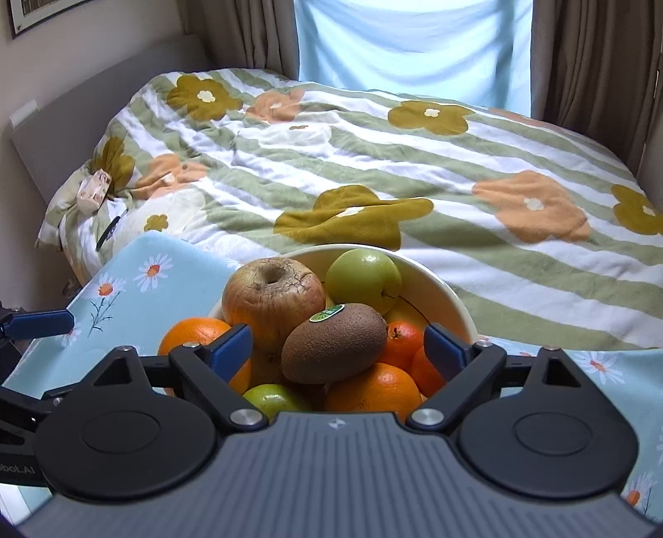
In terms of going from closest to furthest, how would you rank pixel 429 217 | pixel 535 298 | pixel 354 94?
pixel 535 298 → pixel 429 217 → pixel 354 94

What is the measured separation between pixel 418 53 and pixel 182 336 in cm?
144.5

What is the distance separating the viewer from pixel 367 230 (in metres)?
0.562

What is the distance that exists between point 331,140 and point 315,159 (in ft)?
0.314

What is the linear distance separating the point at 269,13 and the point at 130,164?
3.189 ft

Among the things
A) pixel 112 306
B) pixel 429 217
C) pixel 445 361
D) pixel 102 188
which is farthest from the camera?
pixel 102 188

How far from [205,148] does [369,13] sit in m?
0.962

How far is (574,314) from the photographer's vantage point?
1.289 feet

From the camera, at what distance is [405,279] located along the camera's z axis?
0.240 meters

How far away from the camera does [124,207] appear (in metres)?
0.773

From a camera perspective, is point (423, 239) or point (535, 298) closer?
point (535, 298)

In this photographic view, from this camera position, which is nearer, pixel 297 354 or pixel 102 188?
pixel 297 354

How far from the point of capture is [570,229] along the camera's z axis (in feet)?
1.692

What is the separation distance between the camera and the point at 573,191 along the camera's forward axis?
604 mm

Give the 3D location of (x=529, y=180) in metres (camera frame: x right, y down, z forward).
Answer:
(0.480, -0.188, 0.640)

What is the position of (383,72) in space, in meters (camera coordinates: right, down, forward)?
(0.228, -0.870, 1.267)

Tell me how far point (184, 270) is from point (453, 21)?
138.8cm

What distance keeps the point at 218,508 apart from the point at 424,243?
1.772 ft

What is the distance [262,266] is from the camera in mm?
217

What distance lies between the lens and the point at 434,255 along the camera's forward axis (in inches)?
20.53

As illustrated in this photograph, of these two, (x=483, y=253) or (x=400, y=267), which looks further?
(x=483, y=253)

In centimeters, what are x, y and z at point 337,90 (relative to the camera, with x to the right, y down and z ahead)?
(0.7, -64.3, 107.7)

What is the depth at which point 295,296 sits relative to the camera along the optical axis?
194 mm
